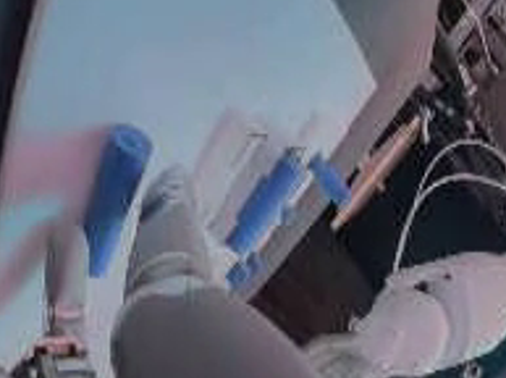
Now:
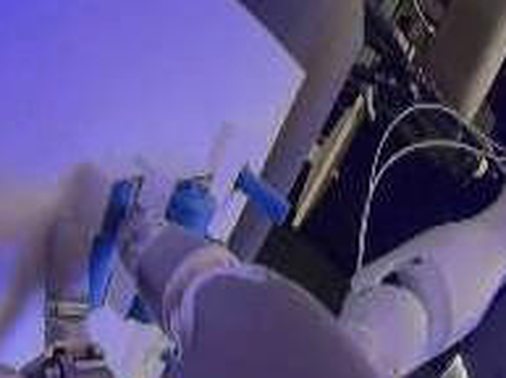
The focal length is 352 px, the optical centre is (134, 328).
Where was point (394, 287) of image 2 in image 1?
[424, 294]
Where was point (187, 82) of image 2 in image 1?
[300, 70]
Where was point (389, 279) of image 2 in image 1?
[420, 287]
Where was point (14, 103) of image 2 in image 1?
[211, 51]
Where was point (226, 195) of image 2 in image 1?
[301, 170]
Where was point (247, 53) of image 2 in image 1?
[341, 58]
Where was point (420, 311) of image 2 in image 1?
[444, 321]
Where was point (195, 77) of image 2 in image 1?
[305, 67]
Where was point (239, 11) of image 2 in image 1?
[344, 25]
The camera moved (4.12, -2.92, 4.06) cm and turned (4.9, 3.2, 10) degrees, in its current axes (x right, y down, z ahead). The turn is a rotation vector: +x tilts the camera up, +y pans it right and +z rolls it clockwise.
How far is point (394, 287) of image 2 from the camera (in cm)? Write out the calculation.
In image 1: (424, 294)
Lens distortion: too large to triangulate
Estimated depth ≈ 33.2 cm
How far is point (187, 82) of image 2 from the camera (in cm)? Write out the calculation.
In image 1: (300, 70)
Lens distortion: too large to triangulate
Estimated depth ≈ 14.5 cm
